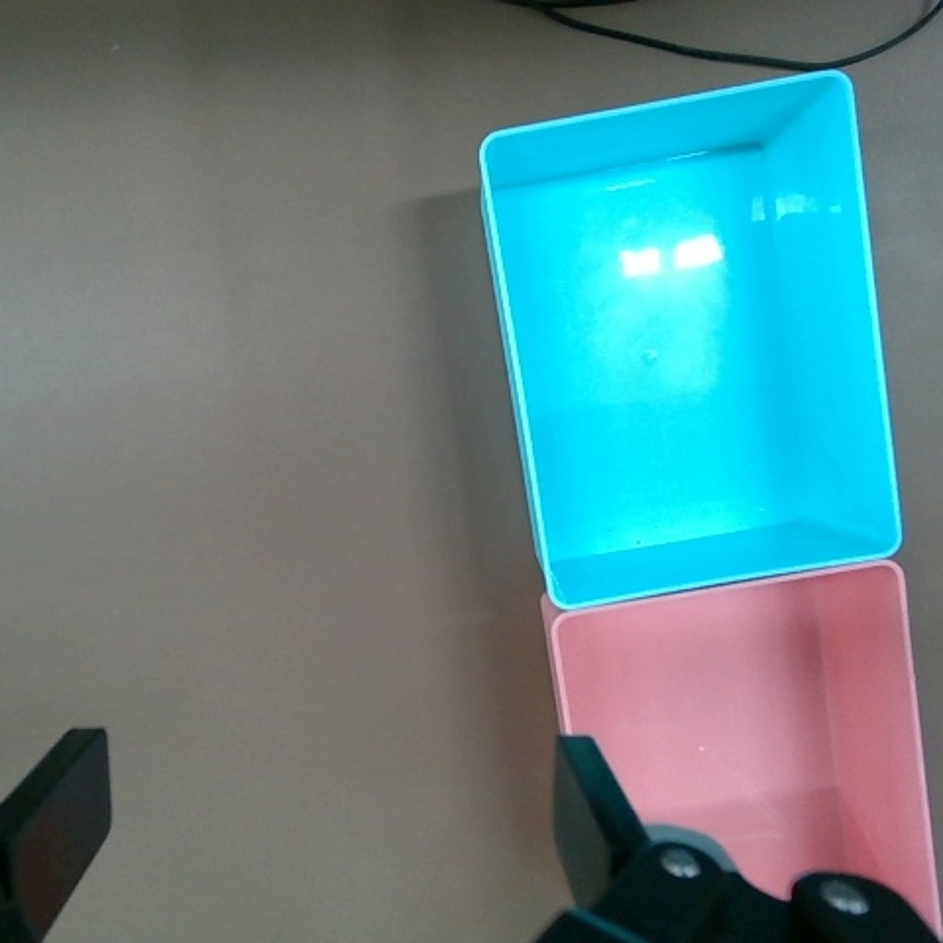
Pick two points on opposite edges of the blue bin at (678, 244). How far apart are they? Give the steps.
Real size ≈ 32.7 cm
Opposite edges: (659, 102), (735, 579)
Size in pixels = √((735 − 659)² + (579 − 102)²) = 483 px
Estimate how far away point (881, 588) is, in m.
0.53
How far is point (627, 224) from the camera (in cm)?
59.3
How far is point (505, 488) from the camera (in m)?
0.61
